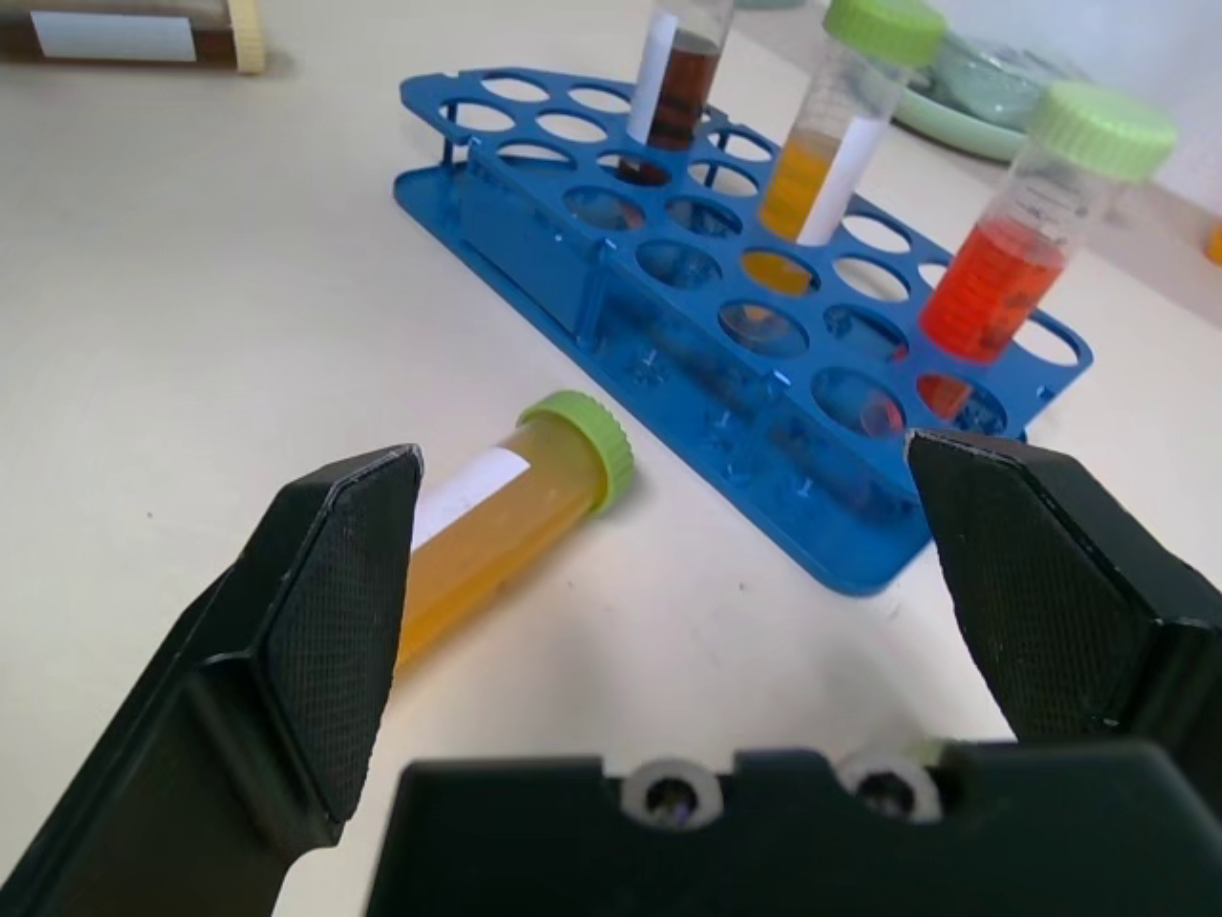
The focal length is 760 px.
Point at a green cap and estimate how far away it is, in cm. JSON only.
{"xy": [1093, 125], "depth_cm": 19.7}
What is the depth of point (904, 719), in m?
0.199
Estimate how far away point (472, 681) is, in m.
0.175
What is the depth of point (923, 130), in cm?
50.5
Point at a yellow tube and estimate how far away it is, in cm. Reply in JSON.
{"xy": [562, 467], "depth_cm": 19.3}
